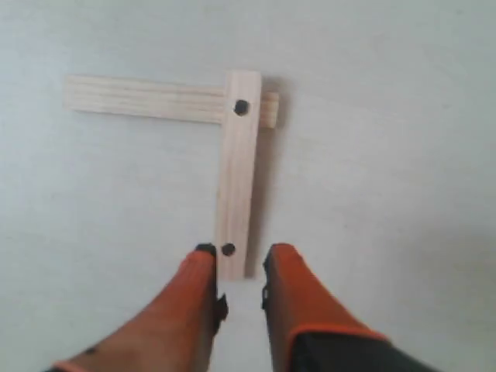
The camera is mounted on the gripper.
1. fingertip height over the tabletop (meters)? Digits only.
0.079
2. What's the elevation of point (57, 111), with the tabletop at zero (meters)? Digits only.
0.000
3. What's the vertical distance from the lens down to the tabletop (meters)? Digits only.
0.194
